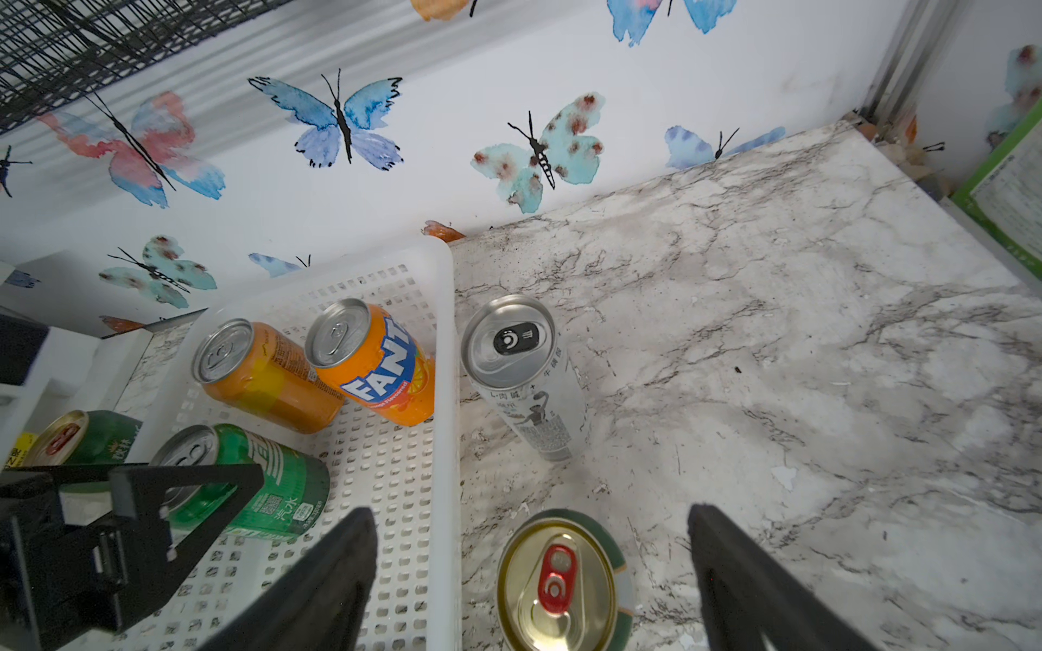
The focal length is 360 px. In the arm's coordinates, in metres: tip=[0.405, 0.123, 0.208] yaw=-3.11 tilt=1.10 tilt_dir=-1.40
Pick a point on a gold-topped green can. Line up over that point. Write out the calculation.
Gold-topped green can: at (557, 580)
Going straight down, the gripper lands at: (574, 561)
Error right in the image ~ -0.008 m
Error up in the image ~ -0.008 m
Image right, in the arm's axes = (cos(yaw), sin(yaw)) = (cos(-3.11), sin(-3.11)) = (-1.000, -0.032)
Image up, in the arm's axes = (-sin(yaw), cos(yaw)) = (0.032, -1.000)
Move = error right * image right + error up * image up = -0.008 * (-1.000, -0.032) + (-0.008) * (0.032, -1.000) = (0.008, 0.008) m
New position = tip + move = (0.405, 0.123) + (0.008, 0.008) = (0.413, 0.131) m
Distance to move = sqrt(0.008**2 + 0.008**2) = 0.011 m
Lined up already (within 0.02 m)? 0.011 < 0.02, so yes
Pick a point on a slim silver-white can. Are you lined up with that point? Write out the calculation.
Slim silver-white can: at (524, 372)
Going straight down, the gripper lands at: (574, 561)
Error right in the image ~ -0.016 m
Error up in the image ~ 0.074 m
Image right, in the arm's axes = (cos(yaw), sin(yaw)) = (cos(-3.11), sin(-3.11)) = (-1.000, -0.032)
Image up, in the arm's axes = (-sin(yaw), cos(yaw)) = (0.032, -1.000)
Move = error right * image right + error up * image up = -0.016 * (-1.000, -0.032) + 0.074 * (0.032, -1.000) = (0.018, -0.073) m
New position = tip + move = (0.405, 0.123) + (0.018, -0.073) = (0.423, 0.050) m
Distance to move = sqrt(0.018**2 + (-0.073)**2) = 0.075 m
Lined up (within 0.02 m)? 0.075 >= 0.02, so no
